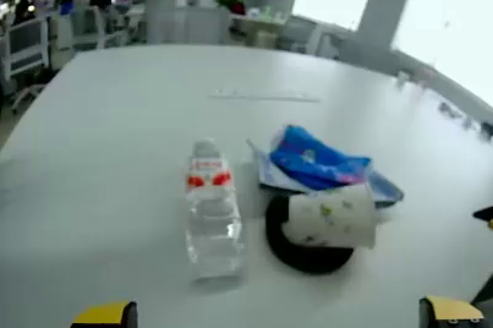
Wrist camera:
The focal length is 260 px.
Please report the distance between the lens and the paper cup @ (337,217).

23.3 cm.

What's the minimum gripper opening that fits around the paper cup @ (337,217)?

Somewhere near 5.4 cm.

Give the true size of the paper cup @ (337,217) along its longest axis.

Looks like 8.2 cm.

